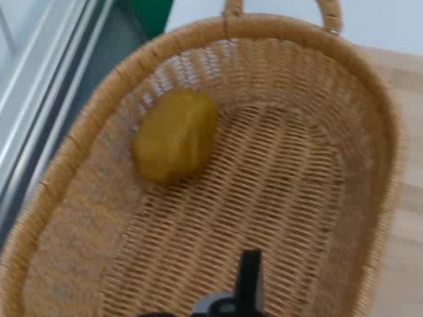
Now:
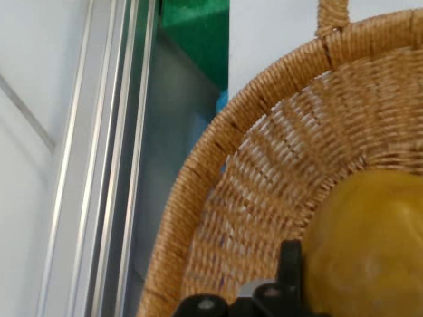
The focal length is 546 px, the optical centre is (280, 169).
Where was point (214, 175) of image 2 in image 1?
[133, 83]
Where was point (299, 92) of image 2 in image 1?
[203, 48]
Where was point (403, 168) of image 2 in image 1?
[257, 117]
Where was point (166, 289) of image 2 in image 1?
[82, 141]
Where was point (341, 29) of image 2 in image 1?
[237, 15]
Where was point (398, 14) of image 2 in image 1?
[273, 15]
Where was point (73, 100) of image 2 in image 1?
[39, 23]
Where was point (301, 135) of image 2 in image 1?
[199, 79]
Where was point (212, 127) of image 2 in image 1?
[139, 50]
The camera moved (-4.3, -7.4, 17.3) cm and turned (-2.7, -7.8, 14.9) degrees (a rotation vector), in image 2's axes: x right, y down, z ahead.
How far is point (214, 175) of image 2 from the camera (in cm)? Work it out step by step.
In image 1: (133, 83)
Lens distortion: small
Without the rotation = (133, 83) rotated by (2.7, 7.8, -14.9) degrees = (189, 90)
Parallax in y = 90 - 175 = -85 px
Pixels from centre = 90 - 169 = -79 px
Depth = (focal length * move down - pixels from centre * move ahead) / parallax = (546 * (-7.4) - (-79) * 17.3) / (-85) = (-4040.4 - (-1366.7)) / (-85) = -2673.7 / (-85) = 31.5 cm
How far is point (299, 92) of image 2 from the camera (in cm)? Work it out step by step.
In image 1: (203, 48)
Lens distortion: small
Without the rotation = (203, 48) rotated by (2.7, 7.8, -14.9) degrees = (245, 37)
Parallax in y = 37 - 92 = -55 px
Pixels from centre = 37 - 169 = -132 px
Depth = (focal length * move down - pixels from centre * move ahead) / parallax = (546 * (-7.4) - (-132) * 17.3) / (-55) = (-4040.4 - (-2283.6)) / (-55) = -1756.8 / (-55) = 31.9 cm
